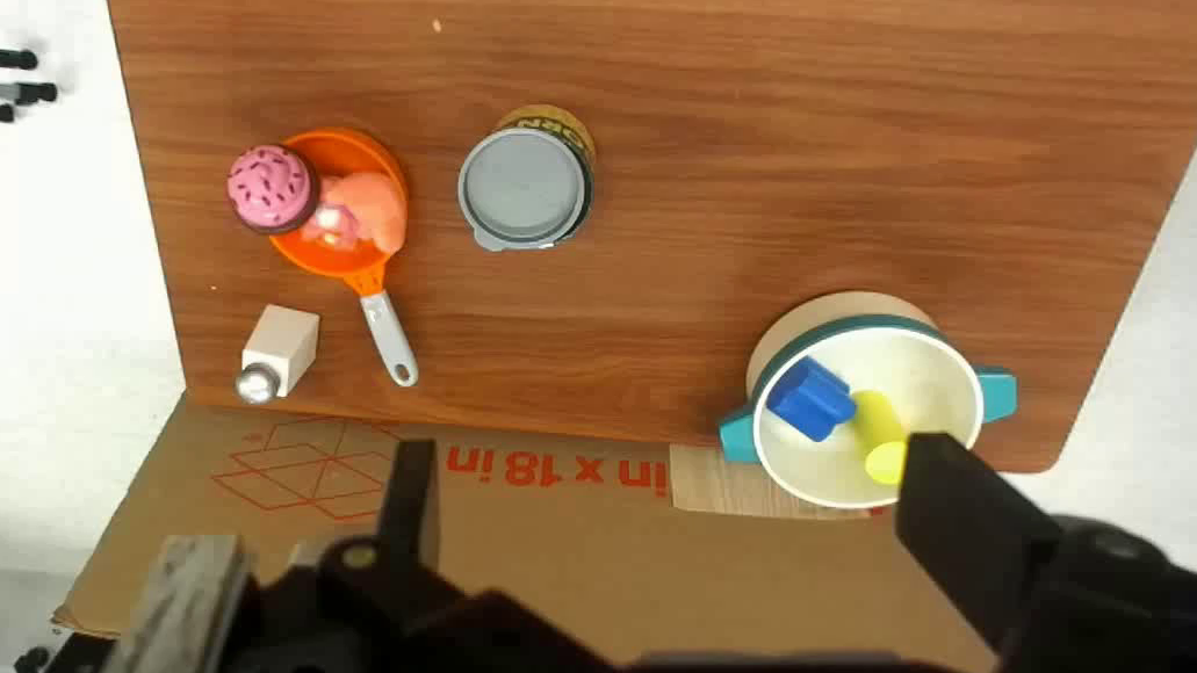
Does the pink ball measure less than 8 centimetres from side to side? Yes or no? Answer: yes
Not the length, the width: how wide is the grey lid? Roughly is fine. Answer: around 7 centimetres
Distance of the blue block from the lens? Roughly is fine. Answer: around 50 centimetres
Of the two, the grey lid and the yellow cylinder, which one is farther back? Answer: the yellow cylinder
